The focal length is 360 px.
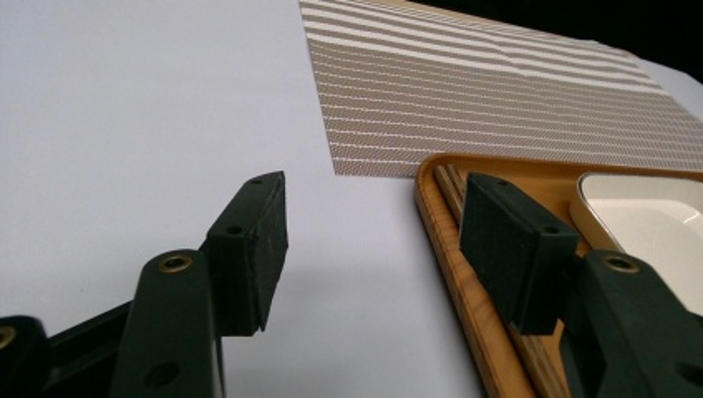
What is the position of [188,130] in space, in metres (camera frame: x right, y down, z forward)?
(-0.085, -0.036, 0.186)

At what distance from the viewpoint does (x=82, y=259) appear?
0.131 meters

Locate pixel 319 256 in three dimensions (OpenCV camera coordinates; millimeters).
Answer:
(-14, 25, 160)

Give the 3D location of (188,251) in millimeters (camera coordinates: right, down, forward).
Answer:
(-34, 11, 74)

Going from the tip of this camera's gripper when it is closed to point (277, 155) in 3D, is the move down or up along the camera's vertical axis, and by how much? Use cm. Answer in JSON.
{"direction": "up", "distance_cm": 2.5}

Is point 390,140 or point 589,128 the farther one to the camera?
point 589,128

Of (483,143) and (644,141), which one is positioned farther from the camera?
(644,141)

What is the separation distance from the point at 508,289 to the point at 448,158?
14.5 cm

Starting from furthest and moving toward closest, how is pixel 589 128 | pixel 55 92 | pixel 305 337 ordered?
pixel 589 128 → pixel 55 92 → pixel 305 337

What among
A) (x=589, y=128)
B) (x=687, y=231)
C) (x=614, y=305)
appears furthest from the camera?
(x=589, y=128)

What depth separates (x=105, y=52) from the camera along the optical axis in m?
0.207

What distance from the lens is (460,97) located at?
299 mm

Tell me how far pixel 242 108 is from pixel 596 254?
18.7 cm

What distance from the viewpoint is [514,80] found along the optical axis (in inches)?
13.48

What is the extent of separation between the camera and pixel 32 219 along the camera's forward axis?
0.135 metres

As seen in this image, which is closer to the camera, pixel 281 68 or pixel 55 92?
pixel 55 92

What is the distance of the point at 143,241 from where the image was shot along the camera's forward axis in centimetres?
14.1

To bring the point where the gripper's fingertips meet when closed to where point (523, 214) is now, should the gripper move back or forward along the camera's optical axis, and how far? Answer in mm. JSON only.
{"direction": "back", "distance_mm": 29}

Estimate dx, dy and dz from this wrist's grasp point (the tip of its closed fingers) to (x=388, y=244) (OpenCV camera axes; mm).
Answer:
(9, 21, 68)

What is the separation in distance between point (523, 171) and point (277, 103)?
0.543 feet

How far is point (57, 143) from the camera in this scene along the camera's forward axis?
15.9cm

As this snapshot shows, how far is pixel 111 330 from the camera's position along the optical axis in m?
0.067

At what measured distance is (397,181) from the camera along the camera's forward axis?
0.211 metres

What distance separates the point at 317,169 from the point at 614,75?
428mm

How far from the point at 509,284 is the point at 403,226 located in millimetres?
107

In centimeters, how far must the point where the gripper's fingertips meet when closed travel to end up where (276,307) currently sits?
6.3
